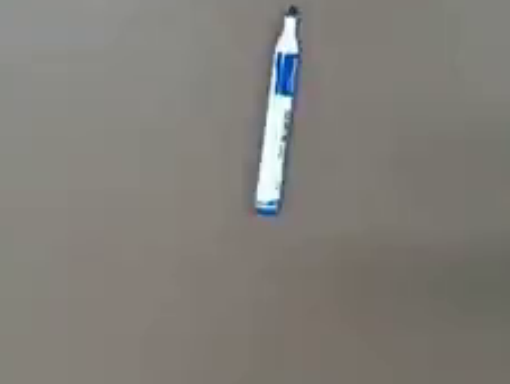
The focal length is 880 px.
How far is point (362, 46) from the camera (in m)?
0.577
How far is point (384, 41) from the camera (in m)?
0.576
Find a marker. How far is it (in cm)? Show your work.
Position in the image: (285, 53)
Endpoints: (265, 215), (293, 7)
Apparent span = sqrt((293 - 265)^2 + (215 - 7)^2) = 210 px
Physical span ≈ 13.8 cm
Distance = focal length * physical span / apparent span = 880 * 13.8 / 210 = 57.8 cm
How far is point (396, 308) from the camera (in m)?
0.597
